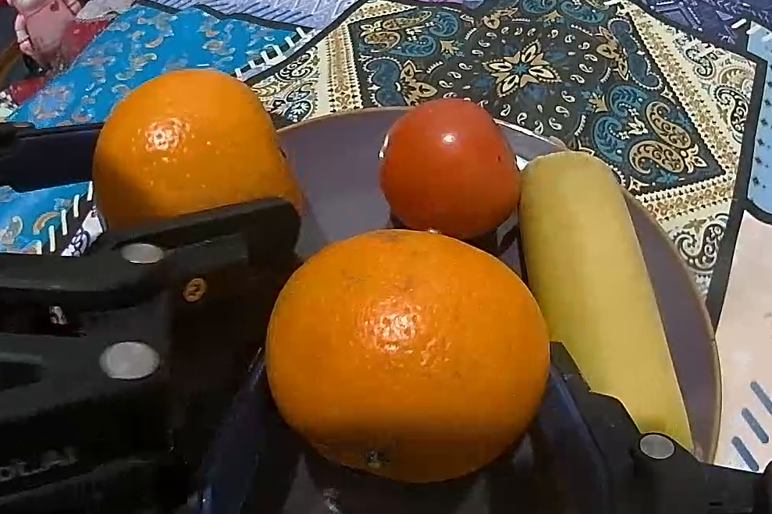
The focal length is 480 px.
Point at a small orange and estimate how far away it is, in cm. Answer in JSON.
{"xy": [409, 352], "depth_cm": 8.5}
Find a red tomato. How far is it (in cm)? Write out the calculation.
Location: (448, 162)
Endpoints: (416, 107), (478, 236)
Size in pixels = sqrt((478 - 416)^2 + (236 - 107)^2) = 143 px
Physical size: about 4.5 cm
Distance = focal length * physical size / size in pixels = 480 * 4.5 / 143 = 15.1 cm
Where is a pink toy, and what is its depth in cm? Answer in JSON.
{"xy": [45, 7], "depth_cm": 61.2}
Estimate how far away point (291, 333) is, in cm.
9.3
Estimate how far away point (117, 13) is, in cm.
66.5
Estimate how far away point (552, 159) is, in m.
0.151
